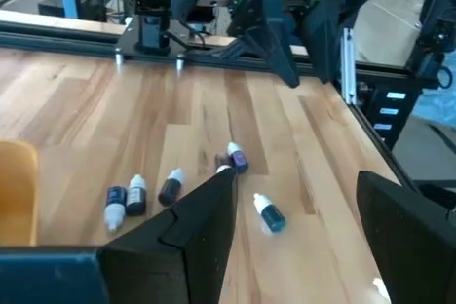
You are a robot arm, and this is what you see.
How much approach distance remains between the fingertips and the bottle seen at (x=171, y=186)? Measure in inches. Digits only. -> 7.8
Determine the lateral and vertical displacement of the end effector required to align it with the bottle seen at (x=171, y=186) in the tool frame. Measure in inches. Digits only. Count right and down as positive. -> [-4.7, 4.5]
